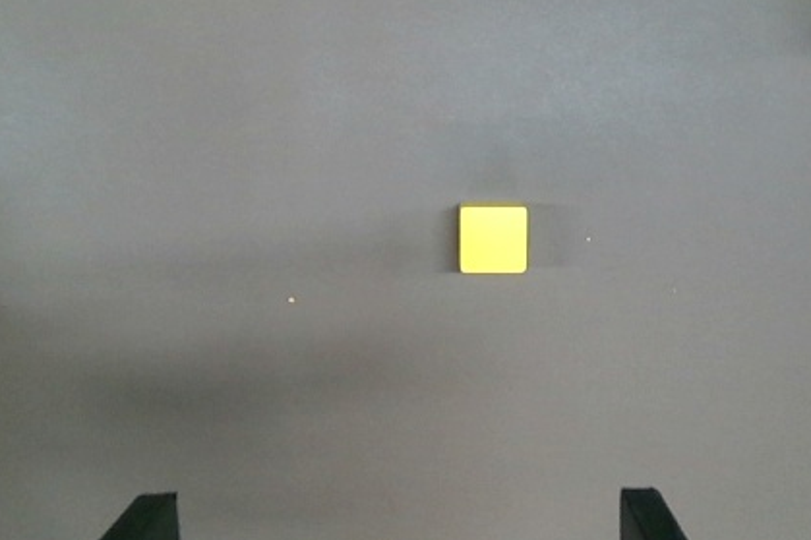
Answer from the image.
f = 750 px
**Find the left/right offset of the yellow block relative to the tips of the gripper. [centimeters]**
4.6 cm to the right

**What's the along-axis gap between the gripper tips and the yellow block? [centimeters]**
Approx. 41.1 cm

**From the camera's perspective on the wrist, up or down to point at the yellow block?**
Up

